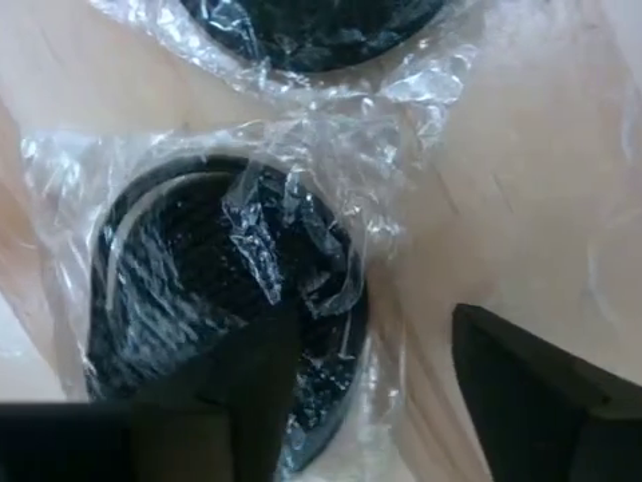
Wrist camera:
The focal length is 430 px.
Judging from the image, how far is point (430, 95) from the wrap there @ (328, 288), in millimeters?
About 45 mm
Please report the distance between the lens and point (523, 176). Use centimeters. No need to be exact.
About 9 cm
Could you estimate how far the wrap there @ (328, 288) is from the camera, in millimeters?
About 96 mm
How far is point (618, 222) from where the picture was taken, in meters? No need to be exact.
About 0.09 m
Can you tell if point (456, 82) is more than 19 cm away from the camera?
No
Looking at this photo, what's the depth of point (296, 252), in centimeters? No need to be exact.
About 10 cm
